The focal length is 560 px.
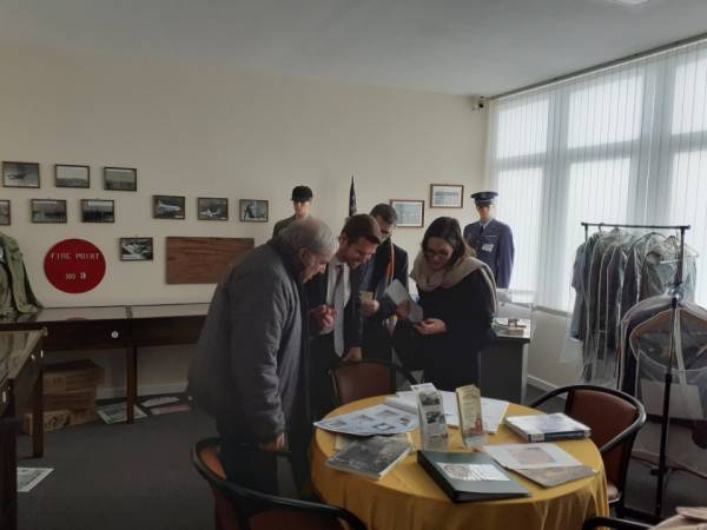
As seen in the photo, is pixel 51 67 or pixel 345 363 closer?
pixel 345 363

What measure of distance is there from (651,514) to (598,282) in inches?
60.9

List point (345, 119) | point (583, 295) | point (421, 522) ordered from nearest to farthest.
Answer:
point (421, 522) < point (583, 295) < point (345, 119)

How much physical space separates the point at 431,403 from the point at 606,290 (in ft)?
8.07

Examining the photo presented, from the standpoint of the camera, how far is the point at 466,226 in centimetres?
539

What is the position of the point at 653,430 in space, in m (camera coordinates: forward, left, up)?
(3.25, -1.74, -0.96)

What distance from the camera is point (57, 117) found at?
423 centimetres

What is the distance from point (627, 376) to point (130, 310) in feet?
11.4

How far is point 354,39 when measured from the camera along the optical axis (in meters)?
3.81

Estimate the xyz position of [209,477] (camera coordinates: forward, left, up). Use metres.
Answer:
(1.66, 0.43, -0.63)

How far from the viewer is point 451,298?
9.34 ft

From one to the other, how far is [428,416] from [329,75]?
3715mm

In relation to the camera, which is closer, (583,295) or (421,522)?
(421,522)

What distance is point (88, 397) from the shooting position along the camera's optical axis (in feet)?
13.3

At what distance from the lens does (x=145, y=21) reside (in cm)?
351

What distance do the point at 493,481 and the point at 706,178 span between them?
2972 millimetres

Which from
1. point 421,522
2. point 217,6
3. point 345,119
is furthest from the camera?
point 345,119

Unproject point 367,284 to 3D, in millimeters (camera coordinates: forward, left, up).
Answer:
(3133, -76, -109)

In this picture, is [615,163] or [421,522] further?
[615,163]

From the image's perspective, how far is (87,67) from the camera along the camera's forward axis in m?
4.27

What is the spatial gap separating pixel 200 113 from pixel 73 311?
1851mm

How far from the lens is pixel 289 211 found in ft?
16.2

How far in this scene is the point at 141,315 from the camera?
4.11m
